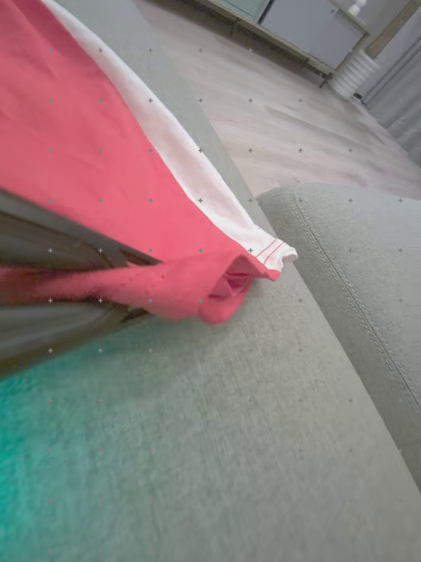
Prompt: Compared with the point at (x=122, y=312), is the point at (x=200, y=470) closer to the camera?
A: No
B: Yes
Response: A: No

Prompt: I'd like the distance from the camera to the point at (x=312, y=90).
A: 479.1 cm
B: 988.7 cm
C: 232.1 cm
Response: C: 232.1 cm

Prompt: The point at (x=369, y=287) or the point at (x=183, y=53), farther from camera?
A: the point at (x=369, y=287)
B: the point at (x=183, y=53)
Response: B: the point at (x=183, y=53)

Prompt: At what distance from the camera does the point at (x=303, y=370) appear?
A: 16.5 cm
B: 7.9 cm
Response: A: 16.5 cm

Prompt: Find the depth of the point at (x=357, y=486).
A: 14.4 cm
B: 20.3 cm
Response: A: 14.4 cm

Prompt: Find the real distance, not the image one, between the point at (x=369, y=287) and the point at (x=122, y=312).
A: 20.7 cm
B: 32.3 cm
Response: B: 32.3 cm

